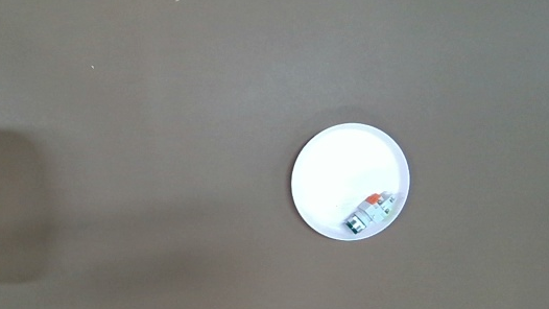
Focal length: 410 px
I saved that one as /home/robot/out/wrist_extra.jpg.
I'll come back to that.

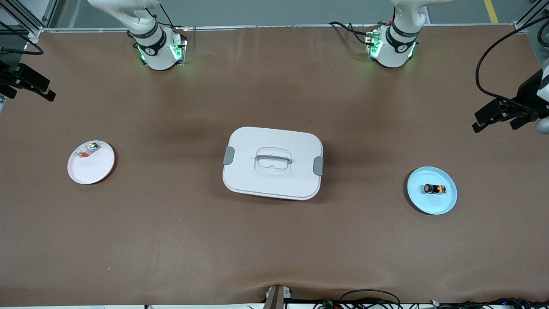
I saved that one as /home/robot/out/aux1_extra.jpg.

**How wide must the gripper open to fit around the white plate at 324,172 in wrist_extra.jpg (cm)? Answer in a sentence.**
The white plate at 324,172 in wrist_extra.jpg measures 18.7 centimeters across.

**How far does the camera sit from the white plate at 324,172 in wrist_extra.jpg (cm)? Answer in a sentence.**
The z-distance from the camera to the white plate at 324,172 in wrist_extra.jpg is 64.1 centimeters.

